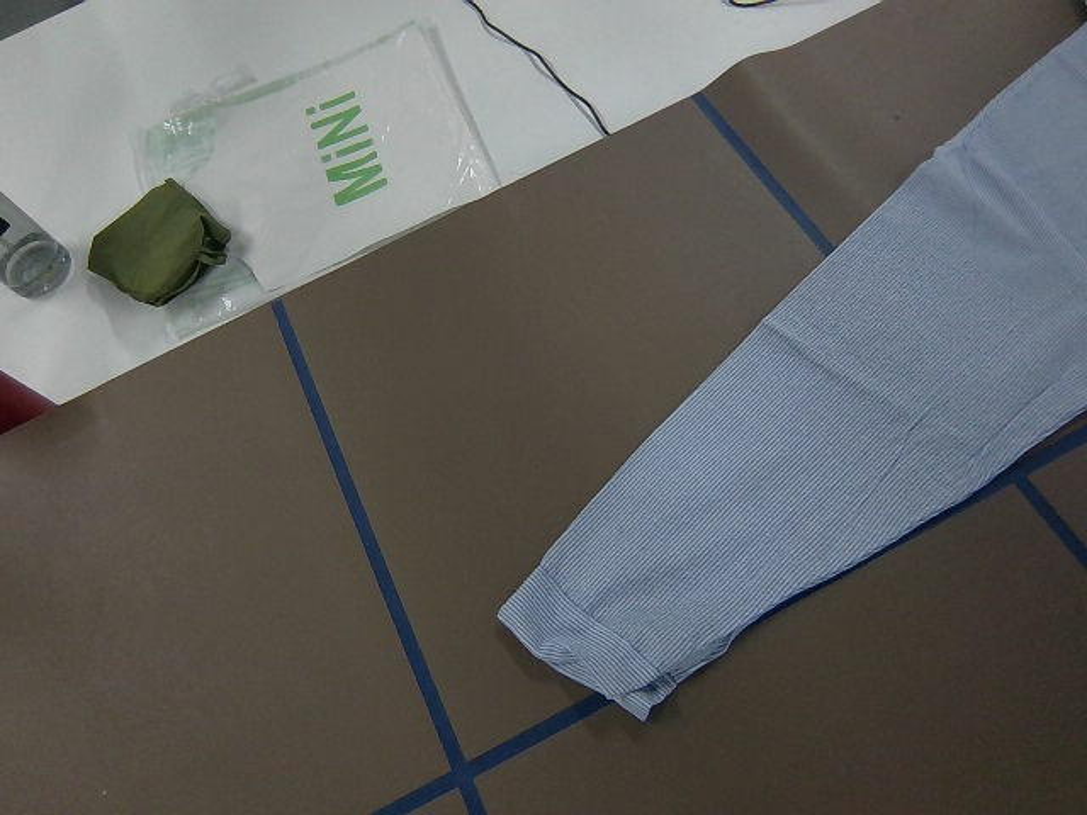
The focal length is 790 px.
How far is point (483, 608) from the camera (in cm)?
52.4
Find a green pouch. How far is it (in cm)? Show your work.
Location: (160, 247)
Edges: (115, 285), (206, 210)
Size in pixels = √((206 − 115)² + (285 − 210)²) = 118 px
Real size ≈ 11.3 cm
Depth = focal length × real size / size in pixels = 790 × 11.3 / 118 = 75.7 cm
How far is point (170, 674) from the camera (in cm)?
53.5
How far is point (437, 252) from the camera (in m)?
0.652
